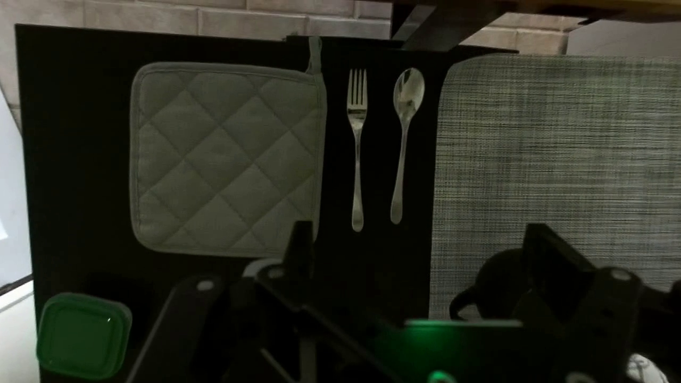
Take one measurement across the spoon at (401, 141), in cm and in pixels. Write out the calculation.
Physical size ≈ 16.9 cm
Edges: (390, 218), (412, 68)
Size in pixels = √((412 - 390)² + (218 - 68)²) = 152 px
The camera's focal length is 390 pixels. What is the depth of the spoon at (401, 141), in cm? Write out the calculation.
Depth = focal length · physical size / size in pixels = 390 · 16.9 / 152 = 43.4 cm
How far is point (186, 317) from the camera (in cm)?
9.5
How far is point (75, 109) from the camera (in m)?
0.424
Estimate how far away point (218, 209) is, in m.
0.444
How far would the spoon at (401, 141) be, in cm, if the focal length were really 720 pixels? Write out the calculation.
Depth = focal length · physical size / size in pixels = 720 · 16.9 / 152 = 80.1 cm
